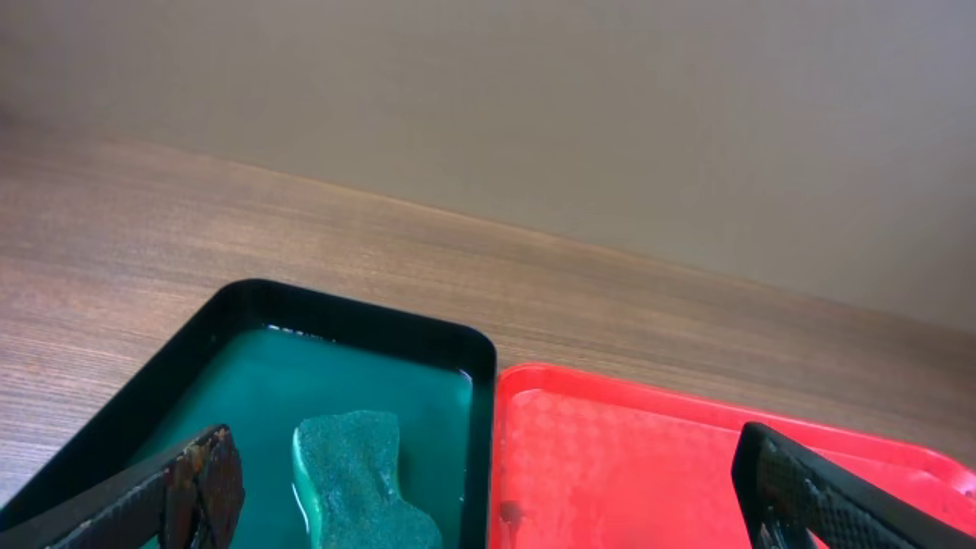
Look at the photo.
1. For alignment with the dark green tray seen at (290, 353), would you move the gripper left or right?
left
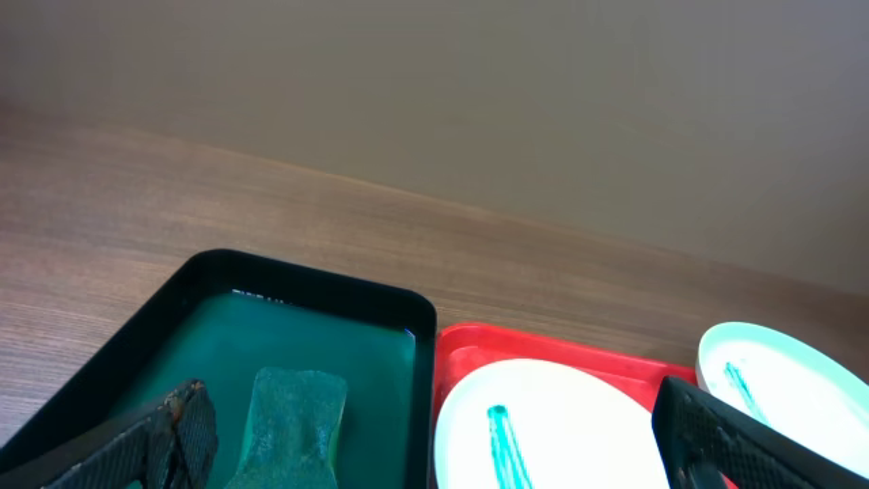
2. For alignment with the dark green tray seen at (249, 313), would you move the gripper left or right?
left
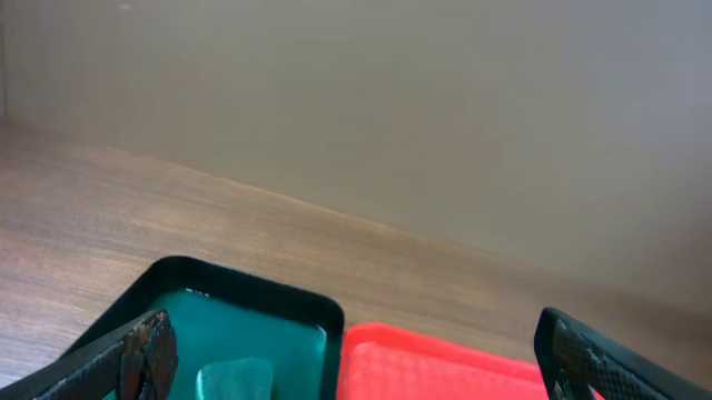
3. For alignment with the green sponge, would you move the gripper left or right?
left
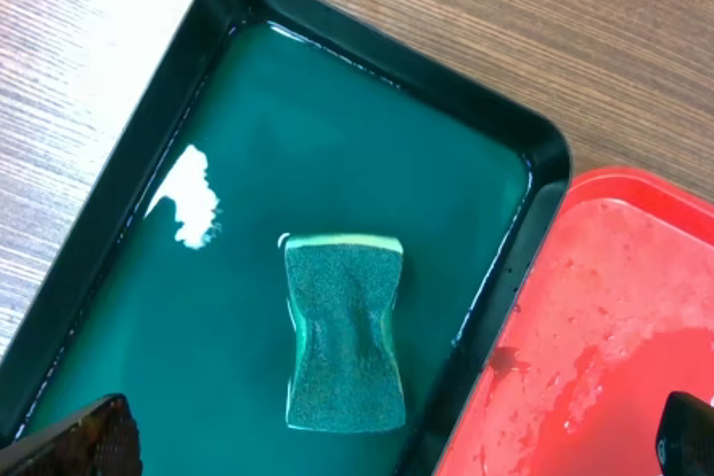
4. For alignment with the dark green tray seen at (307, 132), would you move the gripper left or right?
left
